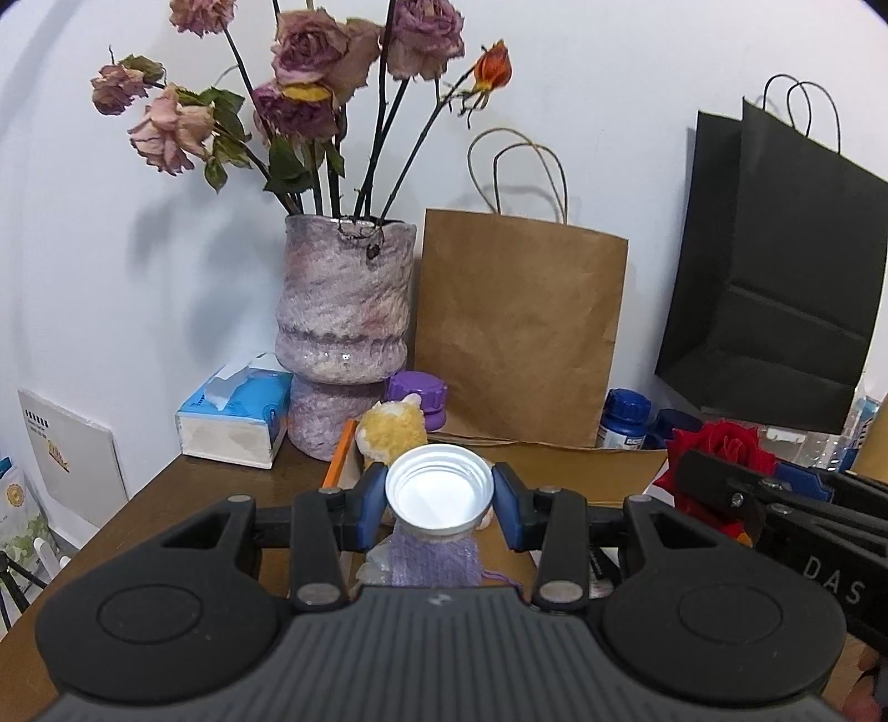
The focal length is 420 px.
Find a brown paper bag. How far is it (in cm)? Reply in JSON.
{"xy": [521, 327], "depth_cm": 38.0}
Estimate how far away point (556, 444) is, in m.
0.403
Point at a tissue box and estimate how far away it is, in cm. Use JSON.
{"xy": [232, 416], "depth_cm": 35.0}
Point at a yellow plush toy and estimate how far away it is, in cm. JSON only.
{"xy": [392, 430], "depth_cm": 30.6}
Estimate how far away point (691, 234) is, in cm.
37.5
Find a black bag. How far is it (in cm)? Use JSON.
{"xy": [777, 288], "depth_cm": 30.1}
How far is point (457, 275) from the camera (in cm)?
38.8
